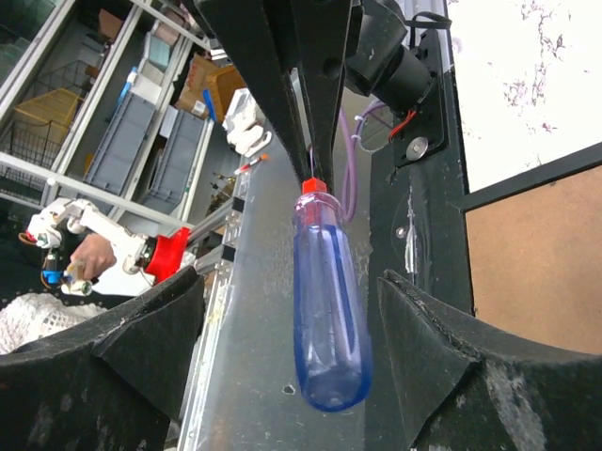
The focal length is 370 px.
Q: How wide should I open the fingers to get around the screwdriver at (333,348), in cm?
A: About 1.8cm
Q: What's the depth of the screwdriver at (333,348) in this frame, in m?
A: About 0.085m
